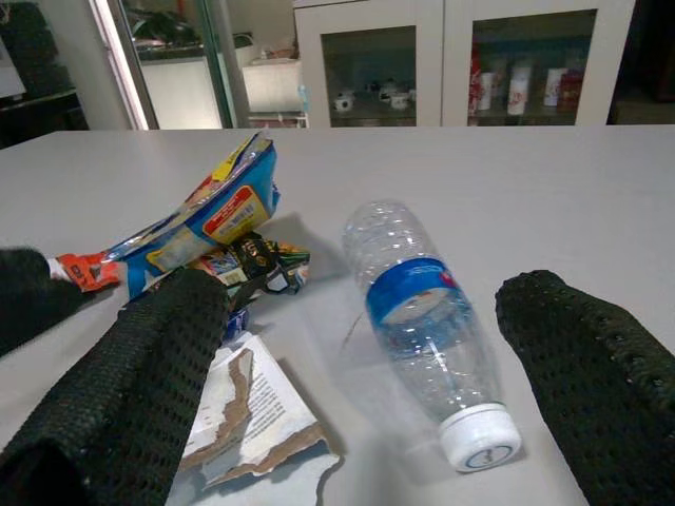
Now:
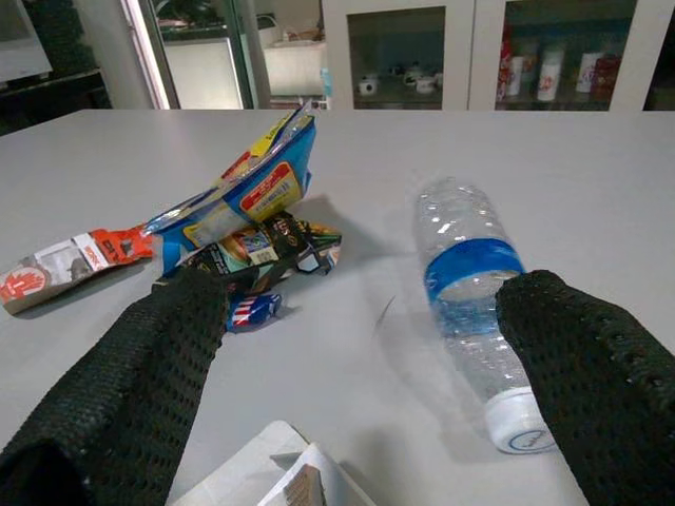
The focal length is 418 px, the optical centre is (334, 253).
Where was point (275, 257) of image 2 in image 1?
[244, 278]
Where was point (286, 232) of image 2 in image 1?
[254, 253]
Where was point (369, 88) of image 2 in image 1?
[345, 104]
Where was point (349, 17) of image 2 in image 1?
[323, 36]
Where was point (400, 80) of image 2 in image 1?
[375, 97]
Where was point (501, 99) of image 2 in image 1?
[473, 114]
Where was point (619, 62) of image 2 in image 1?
[582, 77]
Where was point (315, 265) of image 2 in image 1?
[284, 284]
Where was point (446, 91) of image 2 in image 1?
[419, 107]
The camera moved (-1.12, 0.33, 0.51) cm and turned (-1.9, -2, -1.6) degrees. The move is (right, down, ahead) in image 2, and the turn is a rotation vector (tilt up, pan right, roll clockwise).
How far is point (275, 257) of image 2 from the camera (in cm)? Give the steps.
Match in image 1: (244, 278)
Lens distortion: small
Corrected for the turn = (244, 278) rotated by (1.9, 2, 1.6) degrees = (259, 262)
Disparity in x = 259 - 275 = -16 px
Pixels from centre = 259 - 334 = -75 px
Depth = (focal length * move right - pixels from centre * move ahead) / disparity = (418 * (-1.12) - (-75) * 0.51) / (-16) = (-468.16 - (-38.25)) / (-16) = -429.91 / (-16) = 26.9 cm
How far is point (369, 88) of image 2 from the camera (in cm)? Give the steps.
Match in image 1: (345, 104)
Lens distortion: small
Corrected for the turn = (345, 104) rotated by (1.9, 2, 1.6) degrees = (364, 88)
Disparity in x = 364 - 369 = -5 px, too small to triangulate
Estimated depth ≈ 103.6 cm
